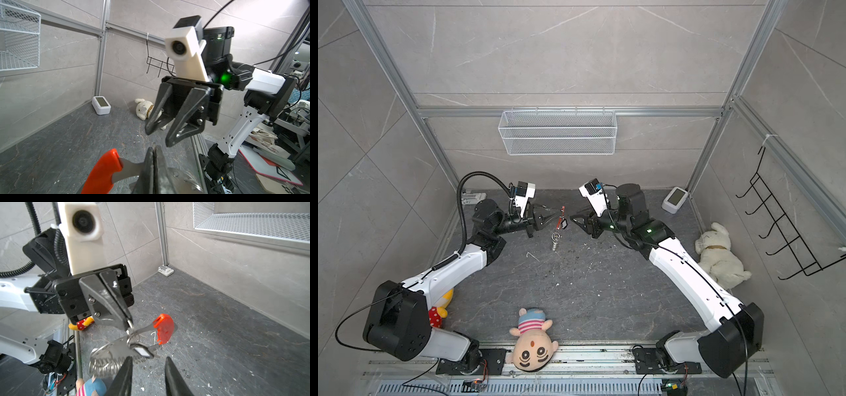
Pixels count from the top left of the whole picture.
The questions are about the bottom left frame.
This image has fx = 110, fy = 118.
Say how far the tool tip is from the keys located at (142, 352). 1.6cm
